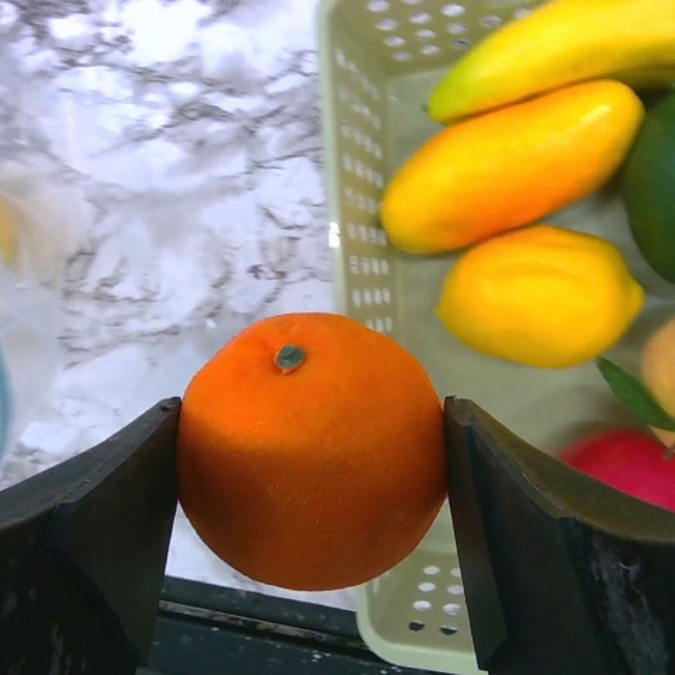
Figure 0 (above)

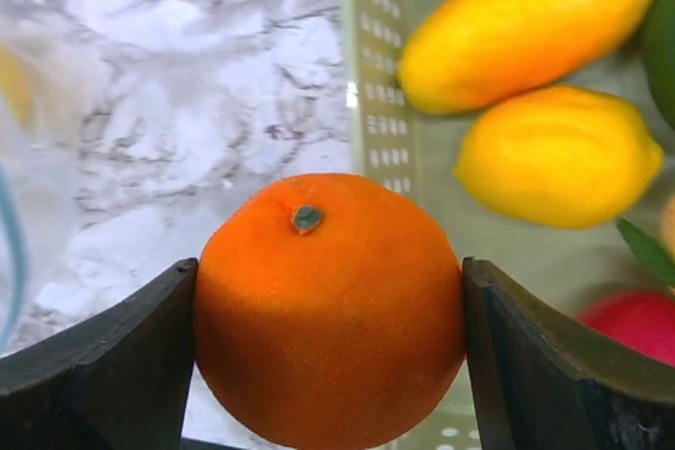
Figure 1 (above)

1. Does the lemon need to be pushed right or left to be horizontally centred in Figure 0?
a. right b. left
b. left
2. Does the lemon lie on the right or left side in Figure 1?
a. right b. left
a. right
